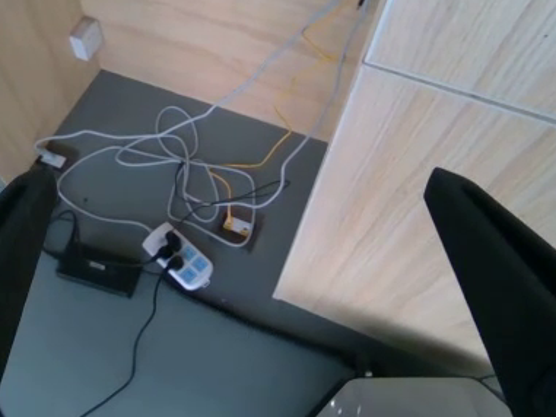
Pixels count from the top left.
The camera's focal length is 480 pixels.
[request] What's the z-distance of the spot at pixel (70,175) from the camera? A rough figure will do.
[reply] around 112 centimeters
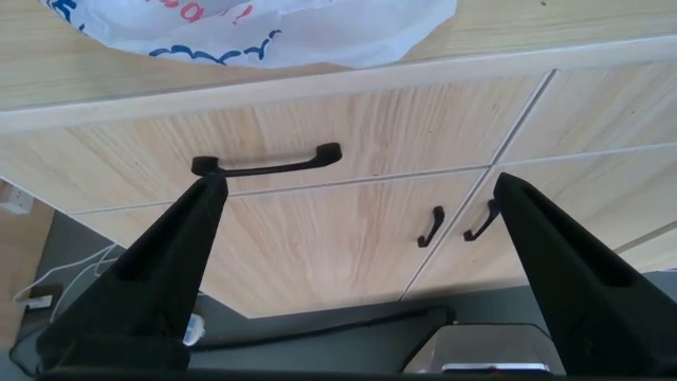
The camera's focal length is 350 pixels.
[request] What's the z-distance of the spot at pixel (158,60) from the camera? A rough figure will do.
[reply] around 25 centimeters
